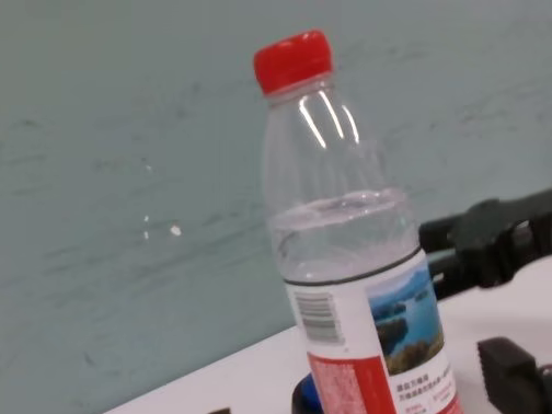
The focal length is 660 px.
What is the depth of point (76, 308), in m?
0.541
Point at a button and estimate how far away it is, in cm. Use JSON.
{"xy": [309, 412], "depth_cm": 39.5}
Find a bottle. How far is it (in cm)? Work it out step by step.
Location: (360, 274)
Edges: (276, 261), (417, 229)
Apparent span = sqrt((417 - 276)^2 + (261 - 229)^2) = 145 px
Actual span: about 6.3 cm
Depth = focal length * actual span / apparent span = 660 * 6.3 / 145 = 28.7 cm
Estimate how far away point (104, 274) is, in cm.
54.8
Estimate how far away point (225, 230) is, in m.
0.587
